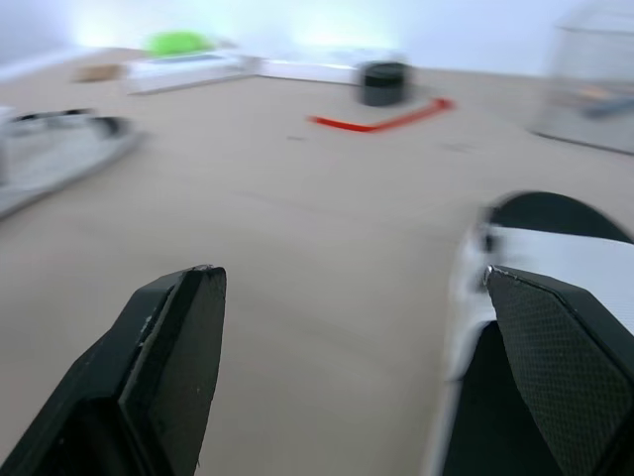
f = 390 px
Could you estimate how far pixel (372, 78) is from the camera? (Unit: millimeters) Approx. 448 millimeters
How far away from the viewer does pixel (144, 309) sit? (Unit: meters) Approx. 0.068 meters
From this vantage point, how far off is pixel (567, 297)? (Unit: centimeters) Approx. 7.3 centimeters
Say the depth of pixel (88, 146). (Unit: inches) Approx. 14.7 inches
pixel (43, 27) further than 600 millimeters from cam Yes
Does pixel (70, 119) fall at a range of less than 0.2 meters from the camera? No
